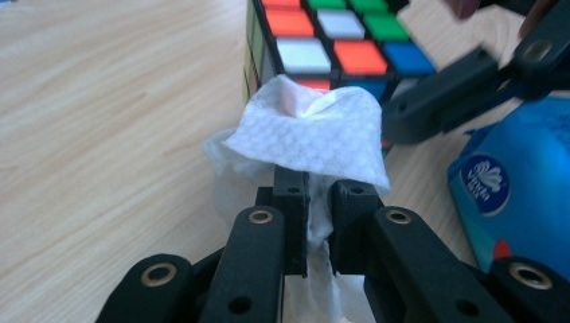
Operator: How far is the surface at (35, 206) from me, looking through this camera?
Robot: 16.4 centimetres
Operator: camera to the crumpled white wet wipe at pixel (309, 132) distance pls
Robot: 7.3 centimetres
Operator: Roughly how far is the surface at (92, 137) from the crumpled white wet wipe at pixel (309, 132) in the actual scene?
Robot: 18.3 centimetres
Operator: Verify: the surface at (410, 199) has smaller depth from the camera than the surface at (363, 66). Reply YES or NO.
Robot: NO
